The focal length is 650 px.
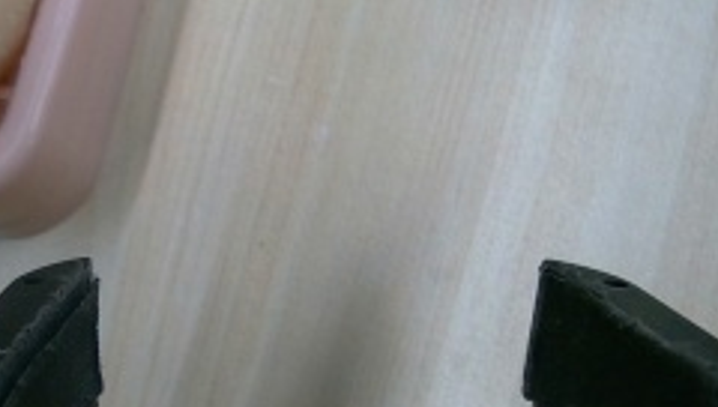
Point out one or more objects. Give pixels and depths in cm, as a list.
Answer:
- dish [55, 127]: 10.9 cm

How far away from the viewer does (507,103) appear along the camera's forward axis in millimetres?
154

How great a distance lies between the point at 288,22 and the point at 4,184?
73 mm

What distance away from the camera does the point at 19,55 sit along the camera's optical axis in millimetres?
112

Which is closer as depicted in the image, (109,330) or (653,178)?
(109,330)

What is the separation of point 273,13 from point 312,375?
0.081 m

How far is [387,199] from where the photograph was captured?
14.6 centimetres

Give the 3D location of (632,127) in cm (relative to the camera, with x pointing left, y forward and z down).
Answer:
(-6.0, 15.8, -1.6)

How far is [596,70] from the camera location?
15.9 centimetres

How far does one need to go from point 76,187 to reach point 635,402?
0.105 m

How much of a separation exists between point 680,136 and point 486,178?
0.148 feet

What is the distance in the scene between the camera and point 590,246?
15.2cm

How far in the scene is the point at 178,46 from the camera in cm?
14.5

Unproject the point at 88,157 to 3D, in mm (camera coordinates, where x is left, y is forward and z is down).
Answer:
(55, 128, -10)

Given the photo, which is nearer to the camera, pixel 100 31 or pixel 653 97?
pixel 100 31

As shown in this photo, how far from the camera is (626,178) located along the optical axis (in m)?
0.156

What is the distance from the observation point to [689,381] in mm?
73

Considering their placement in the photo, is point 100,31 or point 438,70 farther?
point 438,70
